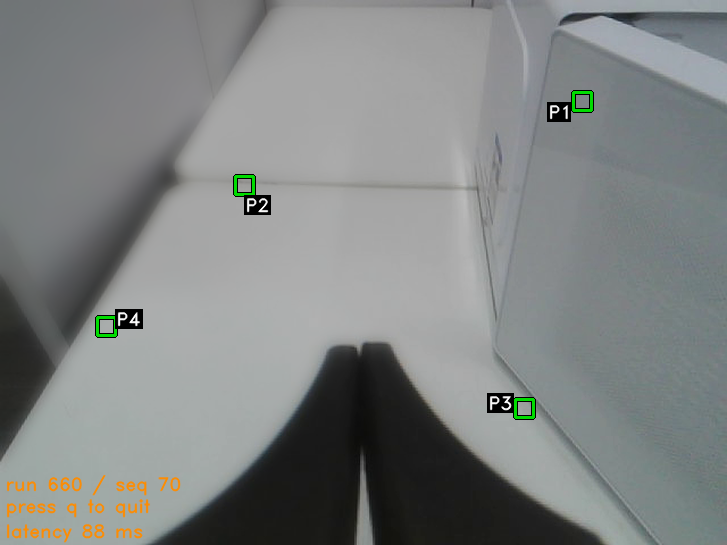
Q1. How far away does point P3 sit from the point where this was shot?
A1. The distance between the lens and point P3 is 397 millimeters.

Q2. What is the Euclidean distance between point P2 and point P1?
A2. Between point P2 and point P1, the distance is 430 millimeters.

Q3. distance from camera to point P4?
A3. Seen from the camera, point P4 lies at a depth of 474 millimeters.

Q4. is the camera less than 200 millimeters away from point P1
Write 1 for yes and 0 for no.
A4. 0

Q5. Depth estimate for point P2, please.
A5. Seen from the camera, point P2 lies at a depth of 633 millimeters.

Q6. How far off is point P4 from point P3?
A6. The segment joining point P3 and point P4 has a length of 341 millimeters.

